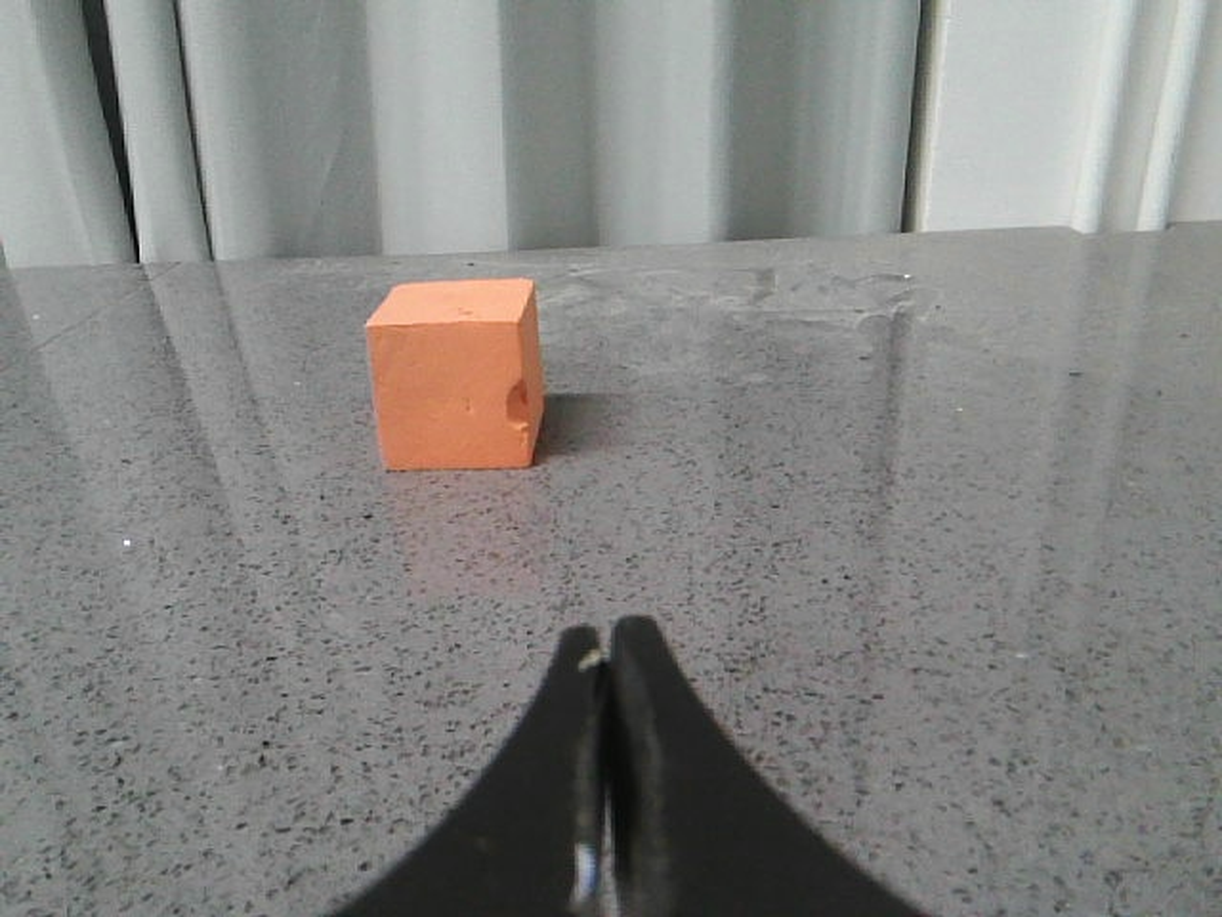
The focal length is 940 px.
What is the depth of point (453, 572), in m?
0.307
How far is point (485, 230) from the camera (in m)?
0.717
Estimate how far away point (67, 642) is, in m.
0.281
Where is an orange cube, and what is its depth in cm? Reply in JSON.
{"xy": [455, 367], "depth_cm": 35.9}
